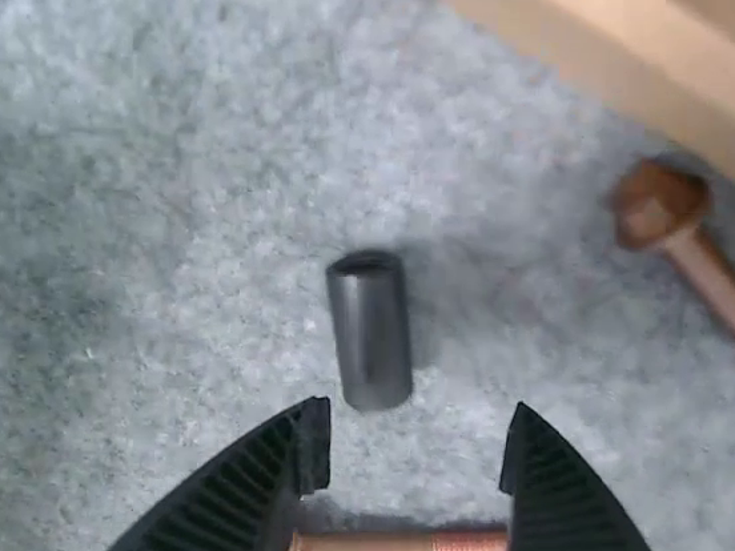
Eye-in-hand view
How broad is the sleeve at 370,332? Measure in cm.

1.7 centimeters

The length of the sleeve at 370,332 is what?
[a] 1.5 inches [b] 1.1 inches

a

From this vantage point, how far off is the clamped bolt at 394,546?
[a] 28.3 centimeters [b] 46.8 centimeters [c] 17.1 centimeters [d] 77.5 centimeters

c

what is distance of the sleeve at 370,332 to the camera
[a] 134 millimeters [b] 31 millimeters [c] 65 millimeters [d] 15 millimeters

a

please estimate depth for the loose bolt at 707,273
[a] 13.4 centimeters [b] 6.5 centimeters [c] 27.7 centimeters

a

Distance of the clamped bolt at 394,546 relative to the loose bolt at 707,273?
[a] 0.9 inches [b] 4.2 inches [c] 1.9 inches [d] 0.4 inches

b

